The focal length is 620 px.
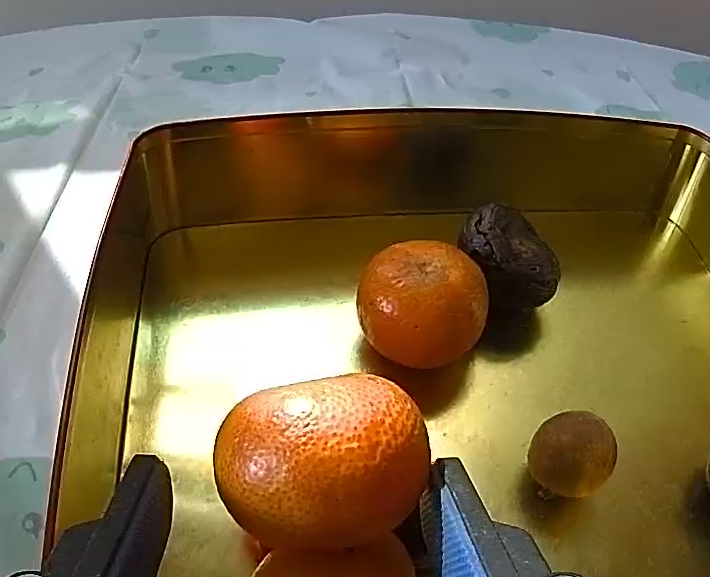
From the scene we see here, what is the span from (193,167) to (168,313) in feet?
0.184

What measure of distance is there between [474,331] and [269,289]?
0.248 ft

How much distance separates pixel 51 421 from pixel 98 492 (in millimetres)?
52

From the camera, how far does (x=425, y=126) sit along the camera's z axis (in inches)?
8.97

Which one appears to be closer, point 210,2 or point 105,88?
point 105,88

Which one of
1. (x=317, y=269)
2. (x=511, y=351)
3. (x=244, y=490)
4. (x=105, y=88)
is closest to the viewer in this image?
(x=244, y=490)

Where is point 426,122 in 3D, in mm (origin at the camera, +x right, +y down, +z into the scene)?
(28, -63, 226)

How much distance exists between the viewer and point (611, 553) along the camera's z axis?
15.4cm

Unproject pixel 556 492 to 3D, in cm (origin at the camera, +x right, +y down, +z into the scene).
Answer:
(5.7, 5.6, 15.8)

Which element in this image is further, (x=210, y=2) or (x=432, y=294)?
(x=210, y=2)

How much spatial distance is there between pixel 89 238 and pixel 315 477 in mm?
178

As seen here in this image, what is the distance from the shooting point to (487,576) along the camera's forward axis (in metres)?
0.080

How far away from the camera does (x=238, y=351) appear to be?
0.652 feet

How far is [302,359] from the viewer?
19.8 centimetres

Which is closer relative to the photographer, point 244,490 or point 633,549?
point 244,490

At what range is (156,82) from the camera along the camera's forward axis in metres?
0.339

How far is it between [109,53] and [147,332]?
25.9 cm

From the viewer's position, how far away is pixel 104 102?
0.322m

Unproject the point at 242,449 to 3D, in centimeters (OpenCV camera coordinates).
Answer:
(-2.0, 2.9, 10.6)

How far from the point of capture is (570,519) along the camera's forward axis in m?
0.162

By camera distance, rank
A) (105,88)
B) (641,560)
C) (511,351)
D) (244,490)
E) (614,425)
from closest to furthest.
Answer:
(244,490)
(641,560)
(614,425)
(511,351)
(105,88)

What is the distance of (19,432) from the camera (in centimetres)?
16.9

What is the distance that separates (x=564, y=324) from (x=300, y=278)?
0.323 feet
